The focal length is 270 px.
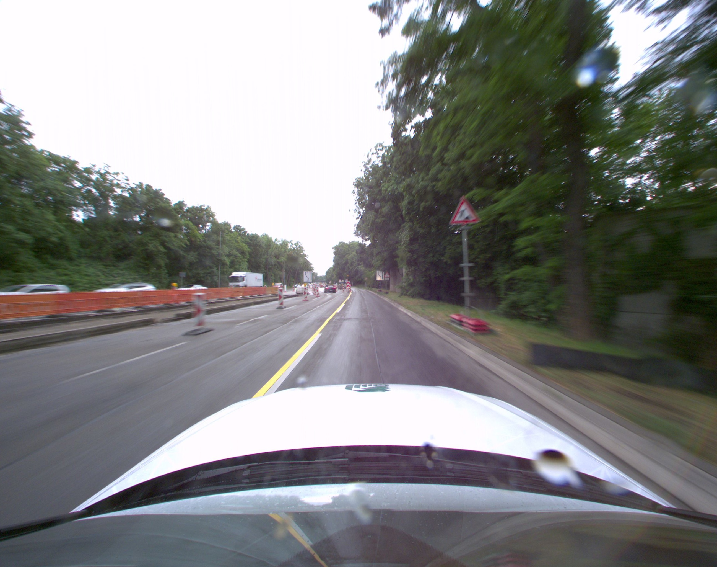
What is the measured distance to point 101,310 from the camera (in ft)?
45.9

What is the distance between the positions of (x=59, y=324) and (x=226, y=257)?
4624 cm

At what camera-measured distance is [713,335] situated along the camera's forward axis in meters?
5.49

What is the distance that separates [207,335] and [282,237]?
69495 mm

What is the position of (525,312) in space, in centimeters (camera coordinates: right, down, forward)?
(671, 125, 1111)

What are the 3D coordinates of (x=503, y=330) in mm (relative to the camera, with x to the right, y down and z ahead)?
(3898, 1319, 7455)

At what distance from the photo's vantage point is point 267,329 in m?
9.03

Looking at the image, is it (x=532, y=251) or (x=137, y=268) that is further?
(x=137, y=268)

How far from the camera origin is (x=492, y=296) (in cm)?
1714

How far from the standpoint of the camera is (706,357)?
5.47 meters

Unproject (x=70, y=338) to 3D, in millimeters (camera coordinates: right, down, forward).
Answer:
(-8827, 1669, 8074)

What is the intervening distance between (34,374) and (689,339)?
14800mm

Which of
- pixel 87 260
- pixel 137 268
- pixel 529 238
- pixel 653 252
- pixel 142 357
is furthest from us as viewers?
pixel 137 268

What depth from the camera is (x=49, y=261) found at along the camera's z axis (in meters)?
25.5

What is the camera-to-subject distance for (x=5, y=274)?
20508 mm

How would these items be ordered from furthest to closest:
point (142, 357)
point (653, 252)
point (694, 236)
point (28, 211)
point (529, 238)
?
1. point (28, 211)
2. point (653, 252)
3. point (694, 236)
4. point (529, 238)
5. point (142, 357)

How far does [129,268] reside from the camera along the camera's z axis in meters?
32.1

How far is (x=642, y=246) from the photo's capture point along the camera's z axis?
8027 mm

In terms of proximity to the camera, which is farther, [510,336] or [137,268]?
[137,268]

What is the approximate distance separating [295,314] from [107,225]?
31.6 metres

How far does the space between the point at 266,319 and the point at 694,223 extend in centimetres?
1402

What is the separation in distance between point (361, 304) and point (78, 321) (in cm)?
1470

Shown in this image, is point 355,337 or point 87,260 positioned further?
point 87,260
